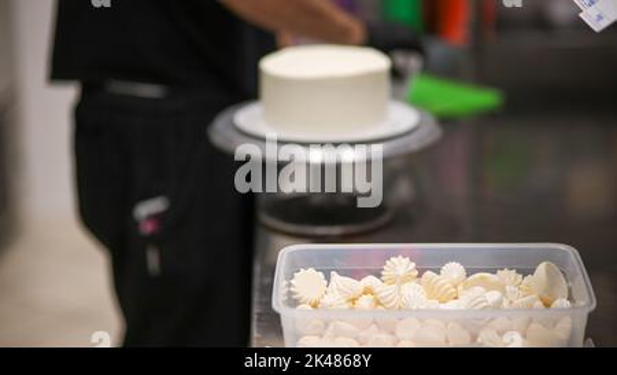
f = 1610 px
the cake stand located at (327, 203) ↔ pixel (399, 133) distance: 0.14 meters
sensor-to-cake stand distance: 2.19 meters
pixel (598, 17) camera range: 1.61 meters
